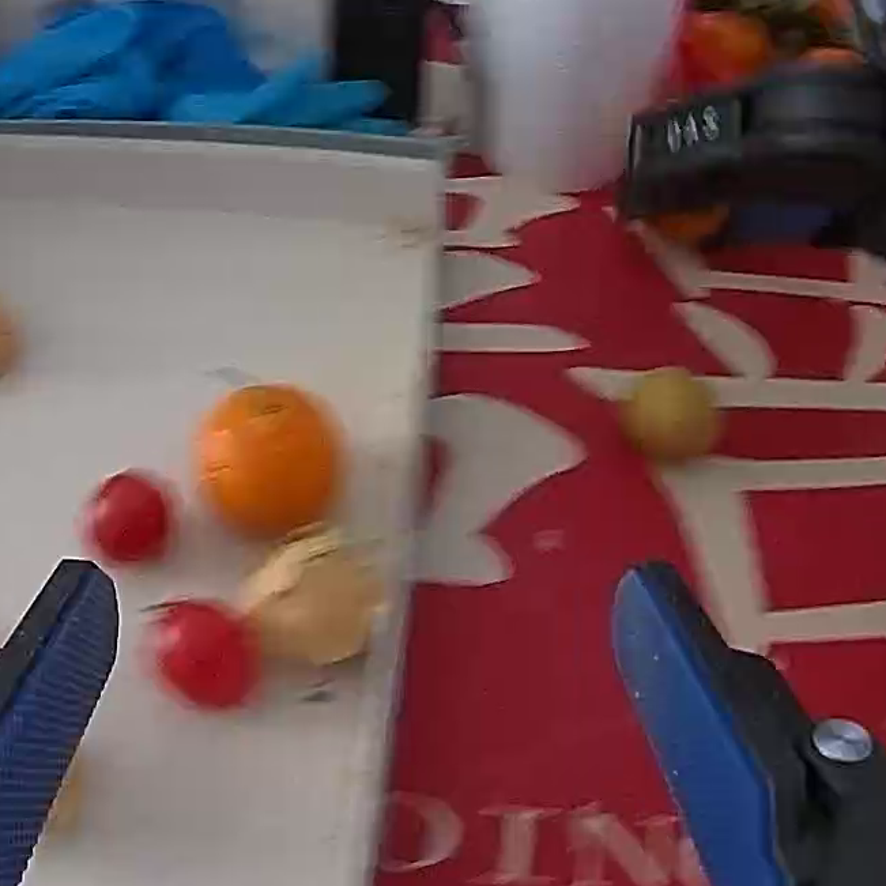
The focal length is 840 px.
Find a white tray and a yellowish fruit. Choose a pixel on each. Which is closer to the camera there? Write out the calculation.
White tray: at (166, 244), depth: about 27.5 cm
Yellowish fruit: at (671, 410), depth: about 20.7 cm
Compare the depths: 20.7 < 27.5
Answer: yellowish fruit
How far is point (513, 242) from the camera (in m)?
0.282
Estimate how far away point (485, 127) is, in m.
0.305
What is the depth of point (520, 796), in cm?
15.5
